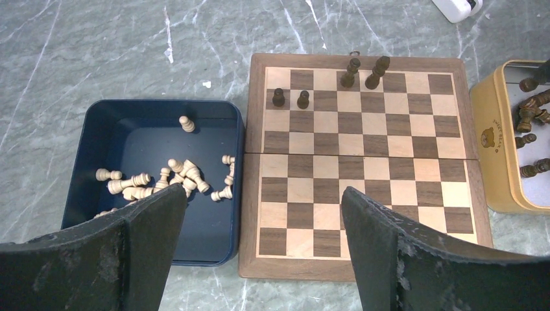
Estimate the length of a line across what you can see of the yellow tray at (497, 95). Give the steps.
Actual size: about 18.8 cm
Opposite edges: (510, 61), (510, 212)
Apparent size = 212 - 61 = 151 px
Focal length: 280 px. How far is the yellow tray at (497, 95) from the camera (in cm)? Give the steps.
Depth = focal length * actual size / apparent size = 280 * 18.8 / 151 = 34.9 cm
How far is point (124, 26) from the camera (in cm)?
42.8
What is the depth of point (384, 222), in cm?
9.4
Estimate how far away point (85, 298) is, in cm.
7.1
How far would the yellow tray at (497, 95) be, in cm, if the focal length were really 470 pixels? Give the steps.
Depth = focal length * actual size / apparent size = 470 * 18.8 / 151 = 58.5 cm
